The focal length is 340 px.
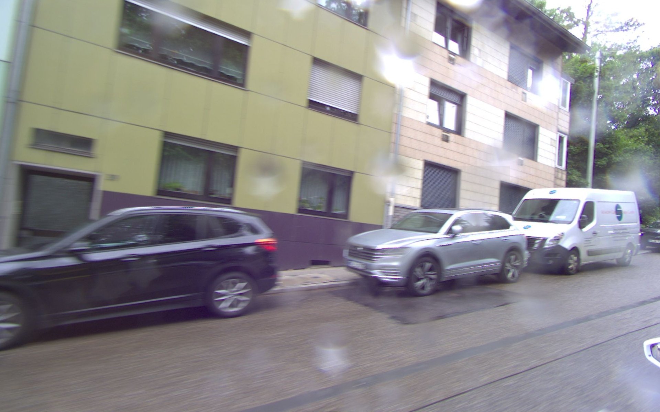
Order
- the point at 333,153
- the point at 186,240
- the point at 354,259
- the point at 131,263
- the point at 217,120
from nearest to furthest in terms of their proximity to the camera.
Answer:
the point at 131,263 < the point at 186,240 < the point at 354,259 < the point at 217,120 < the point at 333,153

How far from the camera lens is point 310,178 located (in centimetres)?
971

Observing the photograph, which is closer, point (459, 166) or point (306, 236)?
point (306, 236)

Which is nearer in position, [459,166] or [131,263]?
[131,263]

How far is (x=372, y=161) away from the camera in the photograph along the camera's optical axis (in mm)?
10154

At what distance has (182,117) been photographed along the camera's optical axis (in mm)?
7540

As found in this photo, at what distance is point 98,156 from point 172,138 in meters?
1.45

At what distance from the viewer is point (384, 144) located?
10.4 meters

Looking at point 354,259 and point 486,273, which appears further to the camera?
point 486,273

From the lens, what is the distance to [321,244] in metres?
9.30

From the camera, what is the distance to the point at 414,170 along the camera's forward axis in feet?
36.1

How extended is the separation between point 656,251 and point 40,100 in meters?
22.1

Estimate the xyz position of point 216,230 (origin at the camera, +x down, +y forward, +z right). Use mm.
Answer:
(327, 5143, -1773)

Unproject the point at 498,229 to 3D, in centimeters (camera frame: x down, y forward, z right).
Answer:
(48, 798, 391)

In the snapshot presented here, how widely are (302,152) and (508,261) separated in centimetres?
569

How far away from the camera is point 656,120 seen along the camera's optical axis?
46582 mm

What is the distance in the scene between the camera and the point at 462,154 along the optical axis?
478 inches

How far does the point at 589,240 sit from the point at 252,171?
9.72m

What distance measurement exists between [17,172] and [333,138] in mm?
6852

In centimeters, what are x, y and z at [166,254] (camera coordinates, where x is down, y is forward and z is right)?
(60, 465, -227)

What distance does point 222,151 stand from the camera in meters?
8.14

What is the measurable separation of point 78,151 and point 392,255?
6464 millimetres

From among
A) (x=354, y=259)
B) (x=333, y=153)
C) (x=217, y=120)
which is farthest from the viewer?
(x=333, y=153)
